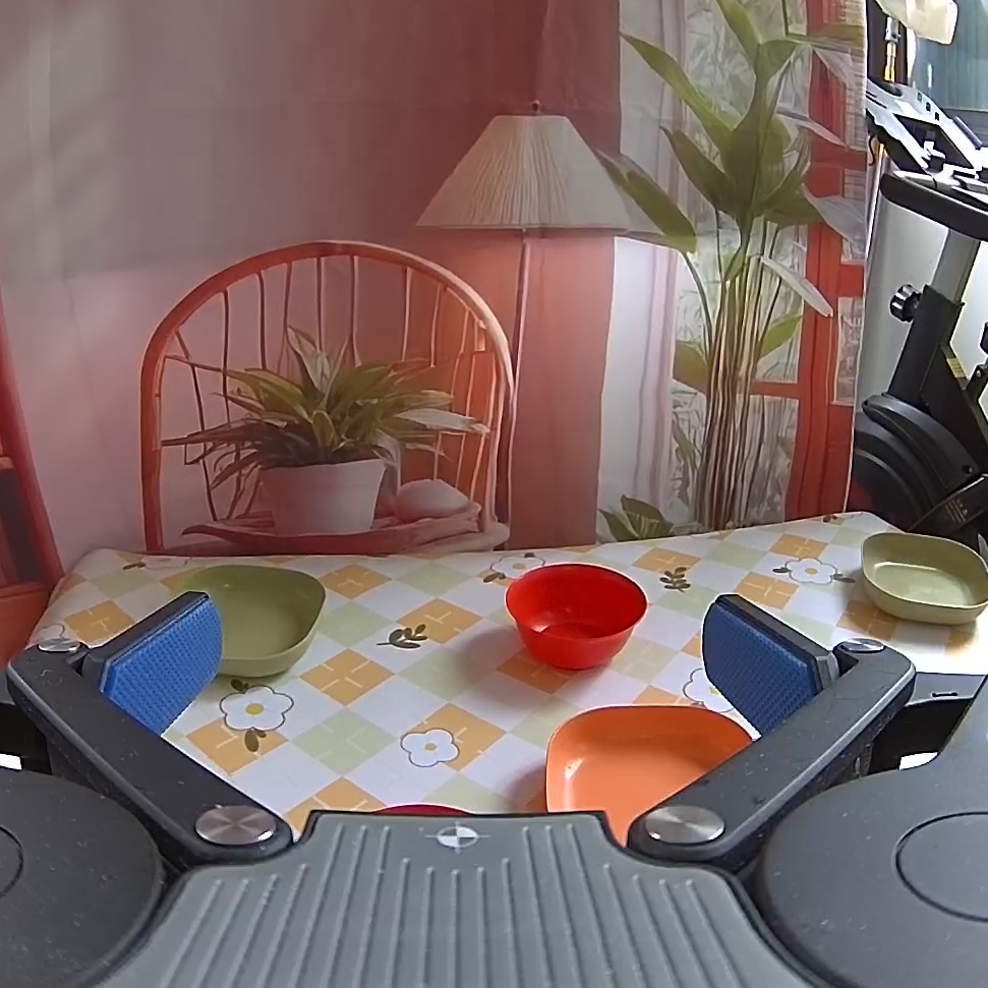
<question>Planning a pinch grasp on the red round bowl seen at (577, 616): how wide is it?</question>
<answer>112 millimeters</answer>
<question>What's the camera's distance to the orange plate seen at (612, 758)?</question>
<answer>501 millimeters</answer>
<question>Which has more distance from the camera: the exercise bike seen at (928, 464) or the red round bowl seen at (577, 616)?</question>
<answer>The exercise bike</answer>
